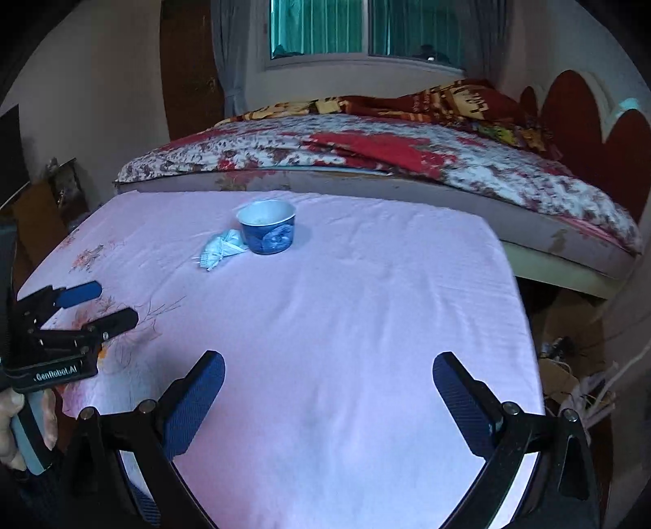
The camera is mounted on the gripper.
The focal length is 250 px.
Point (159,261) is at a depth of 13.4 inches.
In camera coordinates, point (197,366) has a depth of 3.5 inches.
Between point (195,165) and point (180,137), the one lying at greater depth is point (180,137).
For point (220,313) versus point (397,188), closer to the camera is point (220,313).
Point (220,313) and point (159,261) sit about 7.3 inches from each other.
Looking through the camera, point (250,370) is about 8.3 inches away.
The real-world distance between point (250,370) and point (180,137) is approximately 105.1 inches.
The actual distance between point (197,366) and point (195,165) is close to 26.3 inches.
